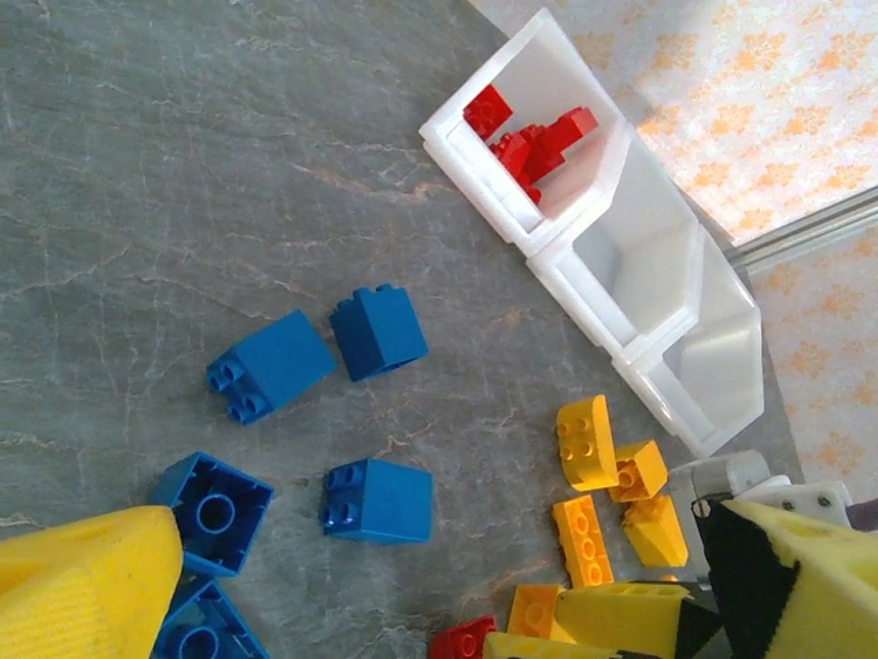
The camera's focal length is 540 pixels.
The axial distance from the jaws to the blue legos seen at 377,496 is 11.3cm.
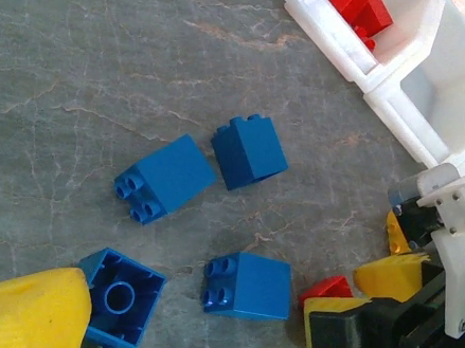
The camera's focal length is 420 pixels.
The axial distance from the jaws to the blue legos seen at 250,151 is 16.6cm.
